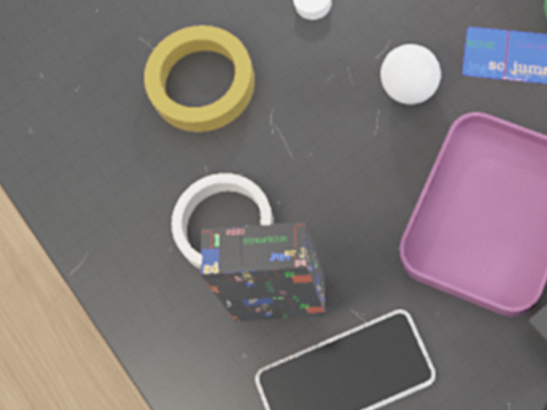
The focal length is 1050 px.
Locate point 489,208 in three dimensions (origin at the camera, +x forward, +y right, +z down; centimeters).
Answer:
(98.0, 20.4, 0.3)

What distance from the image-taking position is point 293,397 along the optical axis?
37.10 inches

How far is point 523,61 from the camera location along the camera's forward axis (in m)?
1.028

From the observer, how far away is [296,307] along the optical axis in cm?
94.0

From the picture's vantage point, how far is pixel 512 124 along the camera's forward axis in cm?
98.7

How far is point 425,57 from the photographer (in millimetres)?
988

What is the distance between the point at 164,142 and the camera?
3.454 ft

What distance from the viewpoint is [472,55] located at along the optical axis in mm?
1038

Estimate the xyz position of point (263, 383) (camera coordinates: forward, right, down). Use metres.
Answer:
(0.951, -0.009, 0.159)

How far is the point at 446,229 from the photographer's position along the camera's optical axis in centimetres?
97.9

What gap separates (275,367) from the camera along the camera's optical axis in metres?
0.954
